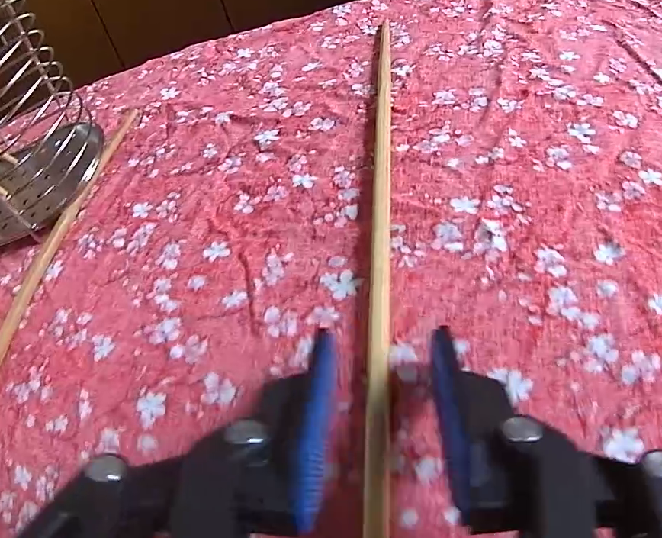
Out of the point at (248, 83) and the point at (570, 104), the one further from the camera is the point at (248, 83).
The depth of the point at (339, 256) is 16.3 centimetres.
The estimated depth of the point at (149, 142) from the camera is 23.2 centimetres.
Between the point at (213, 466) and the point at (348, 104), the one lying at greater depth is the point at (348, 104).
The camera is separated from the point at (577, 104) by 18.2 centimetres.
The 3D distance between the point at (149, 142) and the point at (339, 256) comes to 13.7 centimetres.
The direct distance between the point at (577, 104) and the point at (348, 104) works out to 10.8 centimetres.
